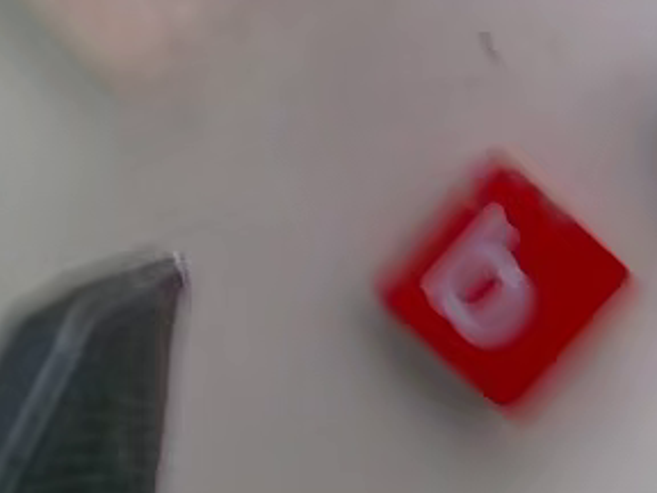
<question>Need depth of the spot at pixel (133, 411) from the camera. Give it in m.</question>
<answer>0.085</answer>
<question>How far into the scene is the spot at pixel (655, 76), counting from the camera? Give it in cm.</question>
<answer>15.0</answer>
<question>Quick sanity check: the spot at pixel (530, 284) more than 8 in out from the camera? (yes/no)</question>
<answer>No.</answer>
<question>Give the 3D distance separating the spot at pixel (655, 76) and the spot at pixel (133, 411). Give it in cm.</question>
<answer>10.9</answer>
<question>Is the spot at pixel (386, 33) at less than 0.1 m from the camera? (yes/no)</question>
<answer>No.</answer>
